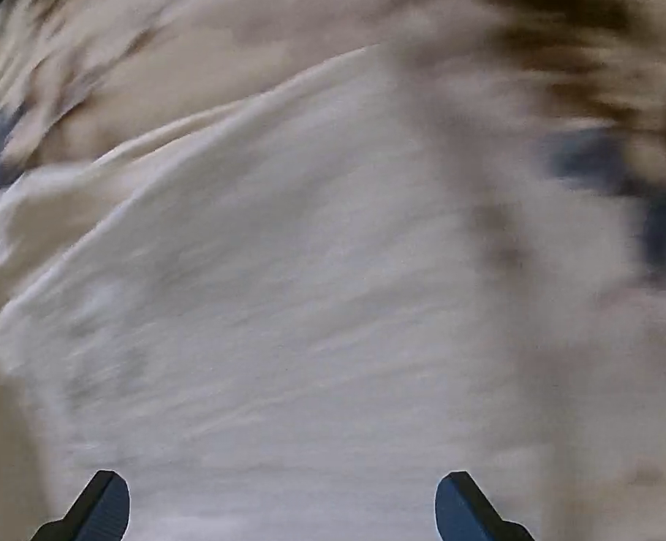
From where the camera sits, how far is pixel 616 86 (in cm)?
13.9

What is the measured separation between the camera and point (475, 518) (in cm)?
8.4

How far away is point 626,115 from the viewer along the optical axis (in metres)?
0.135

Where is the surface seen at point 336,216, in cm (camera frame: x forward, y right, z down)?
(15.1, 0.1, -1.8)

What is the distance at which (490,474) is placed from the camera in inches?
4.87

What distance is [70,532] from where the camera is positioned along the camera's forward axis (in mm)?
68

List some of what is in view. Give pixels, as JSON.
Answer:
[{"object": "cream-white pants", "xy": [285, 334]}, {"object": "floral bedspread", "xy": [611, 42]}]

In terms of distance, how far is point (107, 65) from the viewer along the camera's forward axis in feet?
0.717

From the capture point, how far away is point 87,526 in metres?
0.073

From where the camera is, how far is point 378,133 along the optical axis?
15.0cm
